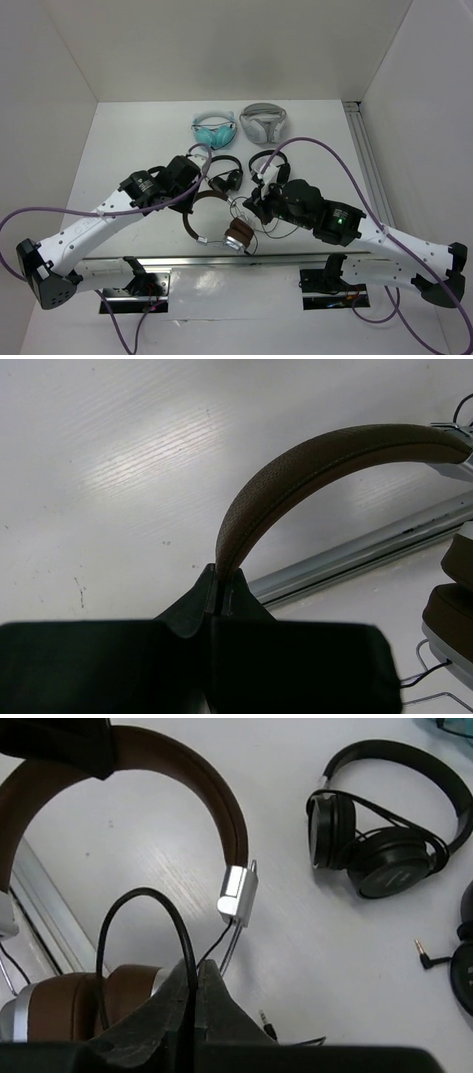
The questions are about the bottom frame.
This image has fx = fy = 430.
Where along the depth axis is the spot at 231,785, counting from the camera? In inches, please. 17.9 inches
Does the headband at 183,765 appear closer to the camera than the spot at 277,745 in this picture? yes
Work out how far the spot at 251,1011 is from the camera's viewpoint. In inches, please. 14.8 inches
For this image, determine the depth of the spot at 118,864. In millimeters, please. 430 millimeters
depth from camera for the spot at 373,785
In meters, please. 0.448 meters
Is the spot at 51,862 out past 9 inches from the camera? yes
